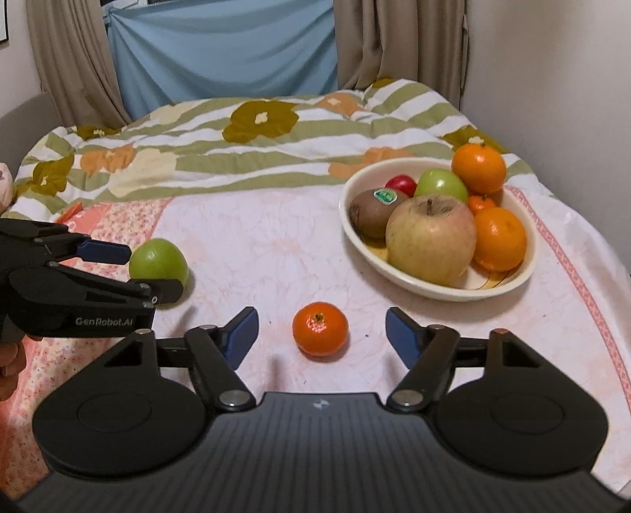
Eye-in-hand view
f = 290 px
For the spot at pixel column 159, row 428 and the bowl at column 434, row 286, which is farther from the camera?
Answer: the bowl at column 434, row 286
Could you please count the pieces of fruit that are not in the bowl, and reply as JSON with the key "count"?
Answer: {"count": 2}
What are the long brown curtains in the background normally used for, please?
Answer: Covering a window.
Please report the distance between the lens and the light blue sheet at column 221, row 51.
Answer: 115.7 cm
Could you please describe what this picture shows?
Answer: Dark gripper jaws reach over a pale patterned cloth with some fruit on it, with a bowl of fruit, striped floral bedding and a blue sheet behind.
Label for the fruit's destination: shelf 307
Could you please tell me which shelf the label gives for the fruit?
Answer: The label gives shelf 307.
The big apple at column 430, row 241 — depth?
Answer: 18.8 cm
